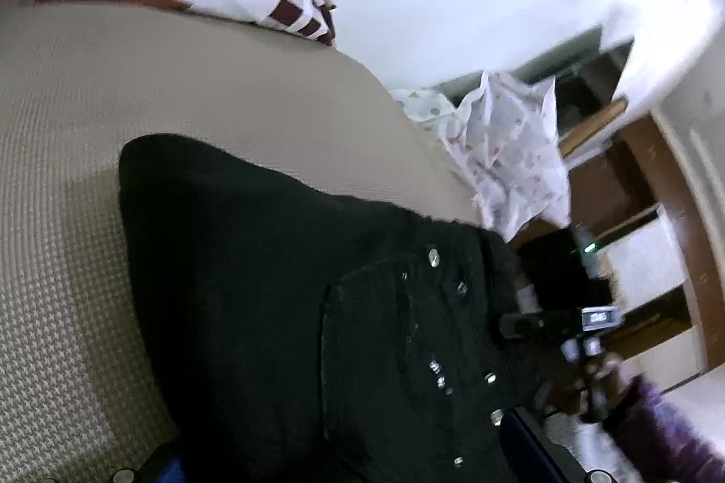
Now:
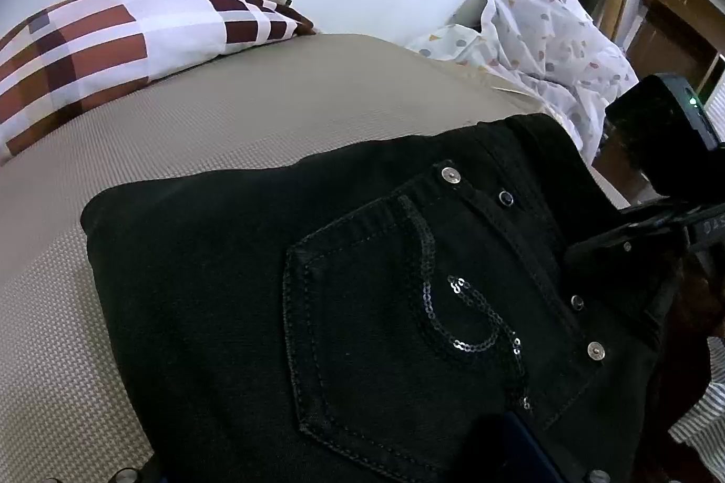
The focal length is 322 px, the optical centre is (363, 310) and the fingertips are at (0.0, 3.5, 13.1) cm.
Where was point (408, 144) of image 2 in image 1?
[413, 220]
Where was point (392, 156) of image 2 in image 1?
[402, 226]
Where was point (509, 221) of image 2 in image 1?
[459, 308]
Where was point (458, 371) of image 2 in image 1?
[415, 412]
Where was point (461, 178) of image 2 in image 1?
[439, 263]
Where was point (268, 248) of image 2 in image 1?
[315, 274]
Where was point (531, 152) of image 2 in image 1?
[486, 258]
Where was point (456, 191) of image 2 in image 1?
[433, 272]
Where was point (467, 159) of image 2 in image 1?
[445, 248]
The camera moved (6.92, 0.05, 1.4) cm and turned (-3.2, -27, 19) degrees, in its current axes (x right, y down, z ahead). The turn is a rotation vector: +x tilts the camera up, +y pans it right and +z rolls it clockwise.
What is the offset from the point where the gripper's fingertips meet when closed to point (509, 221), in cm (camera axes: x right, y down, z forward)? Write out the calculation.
In image 1: (459, 308)
Lens distortion: too large to triangulate
Depth ≈ 15.9 cm
Right of the camera ≈ 8.0 cm
Down from the camera ≈ -4.9 cm
Offset = (right, down, depth) - fingertips = (8.0, -4.9, 15.9) - (0.0, 3.5, 13.1) = (8.0, -8.4, 2.8) cm
Would the fingertips close on that exact spot? no
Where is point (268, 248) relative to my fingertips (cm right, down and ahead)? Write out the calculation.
In image 1: (315, 274)
Lens distortion: small
Corrected for the turn = (315, 274) rotated by (3.2, 27, -19) degrees = (455, 246)
Disparity in x = 455 - 268 = 187 px
Pixels from centre = 455 - 363 = 92 px
Depth = (focal length * move right - pixels from centre * move ahead) / disparity = (322 * 6.92 - 92 * 1.4) / 187 = (2228.24 - 128.8) / 187 = 2099.44 / 187 = 11.2 cm
Right of the camera ≈ -3.5 cm
Down from the camera ≈ -2.2 cm
Offset = (right, down, depth) - fingertips = (-3.5, -2.2, 11.2) - (0.0, 3.5, 13.1) = (-3.5, -5.7, -1.9) cm
Would the fingertips close on that exact spot? no
